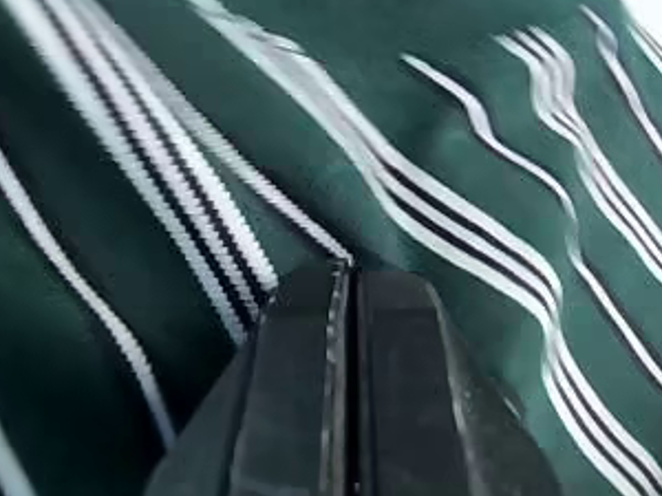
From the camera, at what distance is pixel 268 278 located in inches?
3.49

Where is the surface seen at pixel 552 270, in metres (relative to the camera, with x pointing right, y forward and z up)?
(0.038, 0.117, -0.004)

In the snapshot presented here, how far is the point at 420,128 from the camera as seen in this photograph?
114mm

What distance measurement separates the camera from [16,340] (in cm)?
7.6

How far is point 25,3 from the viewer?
0.087m

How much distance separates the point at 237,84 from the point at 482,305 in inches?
1.95

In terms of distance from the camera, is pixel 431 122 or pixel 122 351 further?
pixel 431 122

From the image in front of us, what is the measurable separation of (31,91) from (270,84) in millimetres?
33

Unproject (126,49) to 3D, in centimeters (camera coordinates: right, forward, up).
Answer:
(-2.7, 9.0, 2.6)

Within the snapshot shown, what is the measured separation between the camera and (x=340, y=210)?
9.6cm

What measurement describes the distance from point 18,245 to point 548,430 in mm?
80

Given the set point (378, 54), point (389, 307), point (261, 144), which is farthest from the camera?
point (378, 54)

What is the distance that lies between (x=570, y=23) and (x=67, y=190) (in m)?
0.113

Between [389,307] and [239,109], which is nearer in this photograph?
[389,307]

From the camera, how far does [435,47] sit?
0.124 meters

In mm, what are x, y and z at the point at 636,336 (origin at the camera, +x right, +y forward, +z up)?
(56, 123, -16)

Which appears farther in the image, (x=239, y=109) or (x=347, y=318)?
(x=239, y=109)

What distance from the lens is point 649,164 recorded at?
14.5cm

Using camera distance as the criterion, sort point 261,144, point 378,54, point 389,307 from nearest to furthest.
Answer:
point 389,307
point 261,144
point 378,54

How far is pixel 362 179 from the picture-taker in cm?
10.2

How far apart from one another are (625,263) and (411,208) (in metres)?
0.050

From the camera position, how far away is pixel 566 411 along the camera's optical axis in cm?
10.7

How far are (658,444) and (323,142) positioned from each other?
7.7cm
